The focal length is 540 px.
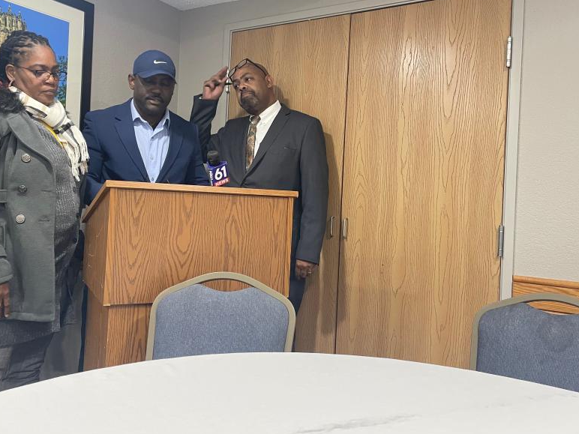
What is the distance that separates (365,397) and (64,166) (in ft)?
5.43

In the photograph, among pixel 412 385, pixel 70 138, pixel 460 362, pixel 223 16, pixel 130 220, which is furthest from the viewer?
pixel 223 16

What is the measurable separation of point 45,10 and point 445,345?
8.72 ft

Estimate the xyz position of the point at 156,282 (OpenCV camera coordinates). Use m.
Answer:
(-0.43, 0.21, 1.76)

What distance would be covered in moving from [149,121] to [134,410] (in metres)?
1.97

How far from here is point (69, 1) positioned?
285cm

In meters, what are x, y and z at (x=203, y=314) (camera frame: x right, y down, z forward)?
(-0.28, 0.31, 1.75)

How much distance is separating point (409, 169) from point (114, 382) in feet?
6.93

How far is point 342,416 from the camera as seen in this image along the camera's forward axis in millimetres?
950

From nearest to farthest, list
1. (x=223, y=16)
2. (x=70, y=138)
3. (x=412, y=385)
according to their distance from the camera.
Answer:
(x=412, y=385)
(x=70, y=138)
(x=223, y=16)

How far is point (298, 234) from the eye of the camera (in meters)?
2.89

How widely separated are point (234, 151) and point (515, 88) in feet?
4.88

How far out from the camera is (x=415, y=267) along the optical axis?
282 cm

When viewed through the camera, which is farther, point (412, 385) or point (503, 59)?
point (503, 59)

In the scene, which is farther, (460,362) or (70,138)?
(460,362)

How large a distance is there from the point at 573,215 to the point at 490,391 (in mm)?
1626

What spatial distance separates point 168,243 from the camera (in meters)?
1.77

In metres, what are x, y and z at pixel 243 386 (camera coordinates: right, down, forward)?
(-0.09, 0.34, 1.08)

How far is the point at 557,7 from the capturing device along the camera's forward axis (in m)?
2.49

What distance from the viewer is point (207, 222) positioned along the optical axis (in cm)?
186

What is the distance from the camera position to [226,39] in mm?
3443

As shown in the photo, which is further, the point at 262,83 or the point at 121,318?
the point at 262,83

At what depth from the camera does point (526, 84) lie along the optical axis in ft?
8.42
